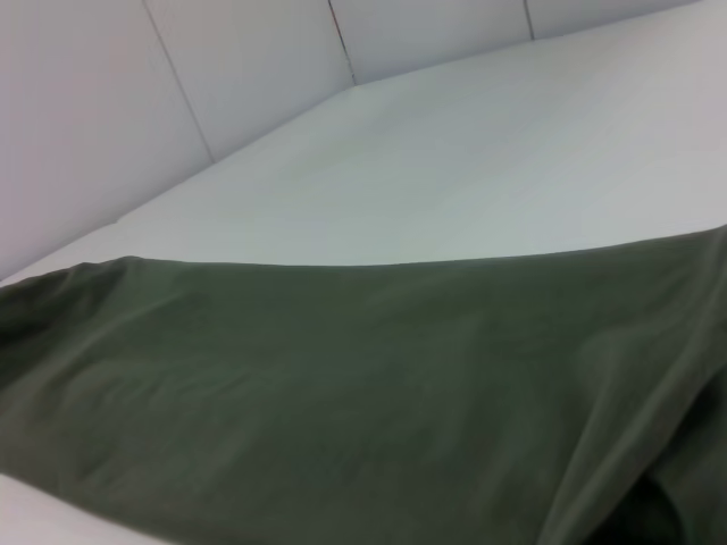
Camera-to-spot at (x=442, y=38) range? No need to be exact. roughly 120 centimetres
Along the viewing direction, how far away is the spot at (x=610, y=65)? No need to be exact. roughly 80 centimetres
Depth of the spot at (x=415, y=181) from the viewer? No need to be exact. roughly 65 centimetres
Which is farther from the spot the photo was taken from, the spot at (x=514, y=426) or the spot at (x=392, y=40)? the spot at (x=392, y=40)
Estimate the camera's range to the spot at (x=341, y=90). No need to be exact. roughly 134 centimetres
